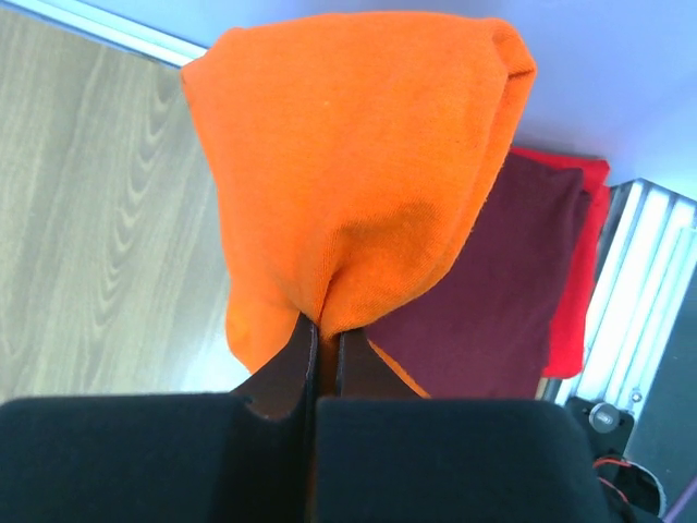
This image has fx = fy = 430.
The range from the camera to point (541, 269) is 34.3 centimetres.
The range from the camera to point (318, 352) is 10.9 centimetres.
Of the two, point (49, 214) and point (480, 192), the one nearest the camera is point (480, 192).
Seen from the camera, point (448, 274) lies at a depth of 33.7 centimetres.
